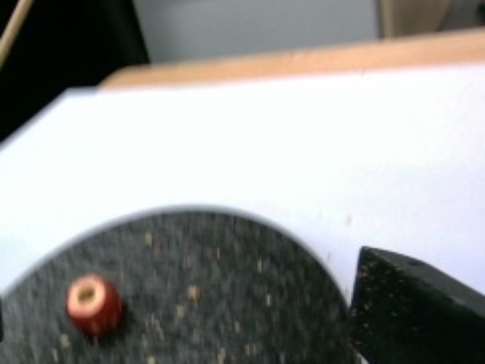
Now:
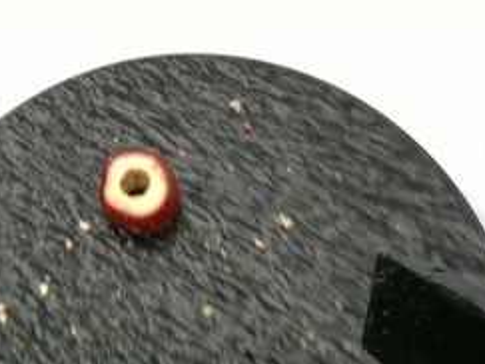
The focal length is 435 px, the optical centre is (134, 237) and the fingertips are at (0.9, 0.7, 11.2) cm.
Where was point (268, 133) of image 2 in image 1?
[172, 247]
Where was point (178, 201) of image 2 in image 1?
[118, 301]
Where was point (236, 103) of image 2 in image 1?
[149, 236]
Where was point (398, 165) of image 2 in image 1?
[250, 235]
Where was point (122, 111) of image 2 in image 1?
[82, 265]
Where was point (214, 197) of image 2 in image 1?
[147, 298]
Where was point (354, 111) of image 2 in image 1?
[217, 216]
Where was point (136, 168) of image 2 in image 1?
[86, 286]
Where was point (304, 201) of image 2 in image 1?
[203, 275]
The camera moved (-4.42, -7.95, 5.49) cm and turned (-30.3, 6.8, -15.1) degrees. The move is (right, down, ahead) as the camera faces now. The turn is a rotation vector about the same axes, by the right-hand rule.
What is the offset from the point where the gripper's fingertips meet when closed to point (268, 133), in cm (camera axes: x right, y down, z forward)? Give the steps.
Same point in image 1: (172, 247)
Lens distortion: small
Corrected for the turn = (172, 247) rotated by (30.3, -6.8, 15.1) degrees = (150, 4)
Shift in y = 4 − 133 = -129 px
Pixels from centre = 4 − 237 = -233 px
Depth = (focal length × move down − pixels from centre × move ahead) ÷ shift = (435 × (-7.95) − (-233) × 5.49) ÷ (-129) = (-3458.25 − (-1279.17)) ÷ (-129) = -2179.08 ÷ (-129) = 16.9 cm
Right of the camera = (x − centre x) × depth ÷ focal length = (268 − 134) × 16.9 ÷ 435 = 5.2 cm
Down from the camera = (y − centre y) × depth ÷ focal length = (133 − 237) × 16.9 ÷ 435 = -4.0 cm
From the fingertips = (right, down, depth) − fingertips = (5.2, -4.0, 16.9) − (0.9, 0.7, 11.2) = (4.3, -4.7, 5.7) cm
Would the fingertips close on that exact spot? no
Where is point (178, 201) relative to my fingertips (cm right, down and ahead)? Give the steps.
Same point in image 1: (118, 301)
Lens distortion: small
Corrected for the turn = (118, 301) rotated by (30.3, -6.8, 15.1) degrees = (77, 49)
Shift in y = 49 − 201 = -152 px
Pixels from centre = 49 − 237 = -188 px
Depth = (focal length × move down − pixels from centre × move ahead) ÷ shift = (435 × (-7.95) − (-188) × 5.49) ÷ (-152) = (-3458.25 − (-1032.12)) ÷ (-152) = -2426.13 ÷ (-152) = 16.0 cm
Right of the camera = (x − centre x) × depth ÷ focal length = (178 − 134) × 16.0 ÷ 435 = 1.6 cm
Down from the camera = (y − centre y) × depth ÷ focal length = (201 − 237) × 16.0 ÷ 435 = -1.3 cm
From the fingertips = (right, down, depth) − fingertips = (1.6, -1.3, 16.0) − (0.9, 0.7, 11.2) = (0.7, -2.0, 4.8) cm
Would the fingertips close on that exact spot? no
